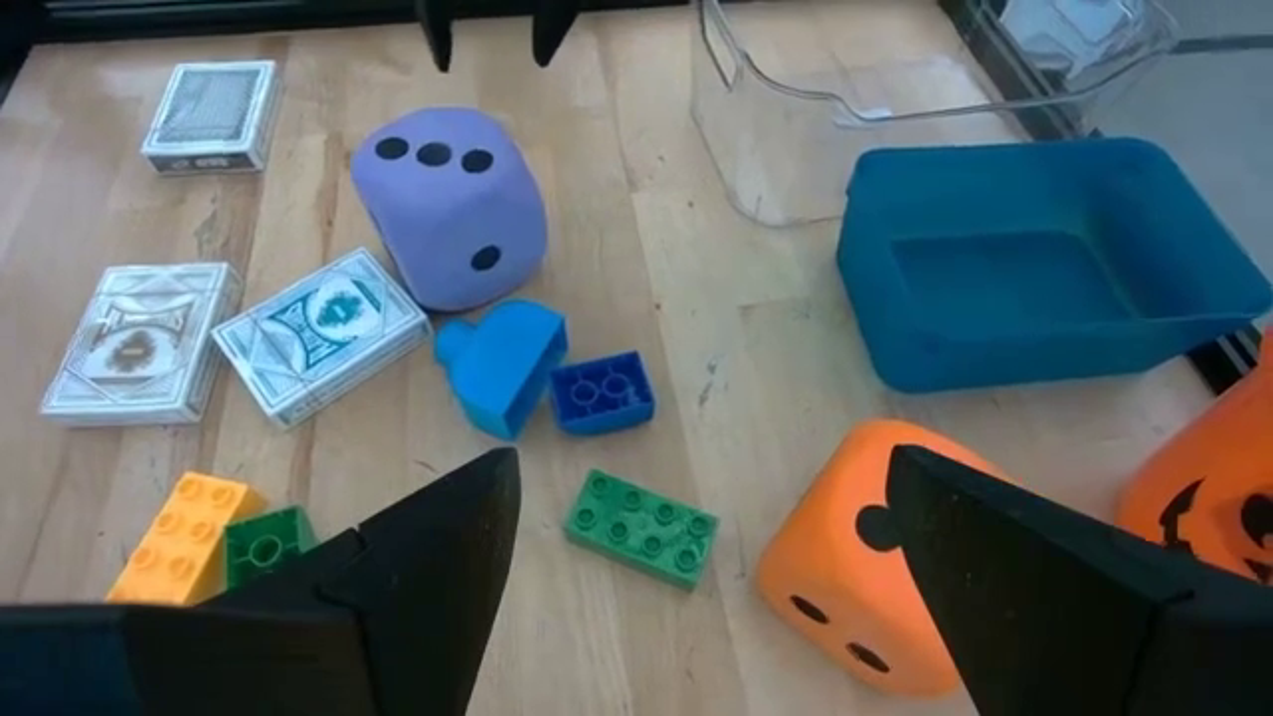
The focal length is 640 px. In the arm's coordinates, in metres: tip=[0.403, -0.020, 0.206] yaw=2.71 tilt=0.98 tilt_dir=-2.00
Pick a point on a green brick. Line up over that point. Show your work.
Green brick: pixel (633, 526)
Going straight down, the gripper lands at: (660, 677)
Error right in the image ≈ -0.012 m
Error up in the image ≈ 0.059 m
Image right, in the arm's axes = (cos(yaw), sin(yaw)) = (cos(2.71), sin(2.71)) = (-0.908, 0.418)
Image up, in the arm's axes = (-sin(yaw), cos(yaw)) = (-0.418, -0.908)
Move = error right * image right + error up * image up = -0.012 * (-0.908, 0.418) + 0.059 * (-0.418, -0.908) = (-0.014, -0.059) m
Target = tip + move = (0.403, -0.020) + (-0.014, -0.059) = (0.389, -0.079) m
Length of the move = sqrt((-0.014)^2 + (-0.059)^2) = 0.061 m
Lined up to begin with (within 0.02 m)? 0.061 >= 0.02, so no
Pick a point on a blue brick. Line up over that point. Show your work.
Blue brick: pixel (603, 394)
Going straight down, the gripper lands at: (660, 677)
Error right in the image ≈ -0.028 m
Error up in the image ≈ 0.123 m
Image right, in the arm's axes = (cos(yaw), sin(yaw)) = (cos(2.71), sin(2.71)) = (-0.908, 0.418)
Image up, in the arm's axes = (-sin(yaw), cos(yaw)) = (-0.418, -0.908)
Move = error right * image right + error up * image up = -0.028 * (-0.908, 0.418) + 0.123 * (-0.418, -0.908) = (-0.026, -0.123) m
Target = tip + move = (0.403, -0.020) + (-0.026, -0.123) = (0.377, -0.143) m
Length of the move = sqrt((-0.026)^2 + (-0.123)^2) = 0.126 m
Lined up to begin with (within 0.02 m)? 0.126 >= 0.02, so no
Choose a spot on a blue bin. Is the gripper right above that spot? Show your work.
Blue bin: pixel (1045, 265)
Going straight down, the gripper lands at: (660, 677)
Error right in the image ≈ 0.244 m
Error up in the image ≈ 0.235 m
Image right, in the arm's axes = (cos(yaw), sin(yaw)) = (cos(2.71), sin(2.71)) = (-0.908, 0.418)
Image up, in the arm's axes = (-sin(yaw), cos(yaw)) = (-0.418, -0.908)
Move = error right * image right + error up * image up = 0.244 * (-0.908, 0.418) + 0.235 * (-0.418, -0.908) = (-0.320, -0.111) m
Target = tip + move = (0.403, -0.020) + (-0.320, -0.111) = (0.083, -0.131) m
Length of the move = sqrt((-0.320)^2 + (-0.111)^2) = 0.339 m
Lined up (within 0.02 m)? 0.339 >= 0.02, so no
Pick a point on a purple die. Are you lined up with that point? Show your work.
Purple die: pixel (444, 179)
Going straight down, the gripper lands at: (660, 677)
Error right in the image ≈ -0.107 m
Error up in the image ≈ 0.205 m
Image right, in the arm's axes = (cos(yaw), sin(yaw)) = (cos(2.71), sin(2.71)) = (-0.908, 0.418)
Image up, in the arm's axes = (-sin(yaw), cos(yaw)) = (-0.418, -0.908)
Move = error right * image right + error up * image up = -0.107 * (-0.908, 0.418) + 0.205 * (-0.418, -0.908) = (0.011, -0.231) m
Target = tip + move = (0.403, -0.020) + (0.011, -0.231) = (0.414, -0.251) m
Length of the move = sqrt(0.011^2 + (-0.231)^2) = 0.231 m
Lined up (within 0.02 m)? 0.231 >= 0.02, so no
